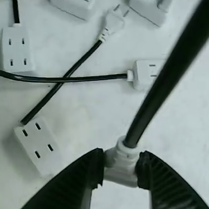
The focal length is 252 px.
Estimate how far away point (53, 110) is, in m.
0.25
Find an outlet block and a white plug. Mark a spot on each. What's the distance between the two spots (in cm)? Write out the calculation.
Outlet block: pixel (37, 144), depth ≈ 23.4 cm
White plug: pixel (121, 169), depth ≈ 12.6 cm
Gap across the image ≈ 7.8 cm
Depth gap = 23.4 − 12.6 = 10.8 cm
Total distance = √(gap across the image² + depth gap²) = √(7.8² + 10.8²) = 13.3 cm
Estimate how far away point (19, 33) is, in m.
0.26
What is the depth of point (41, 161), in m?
0.23
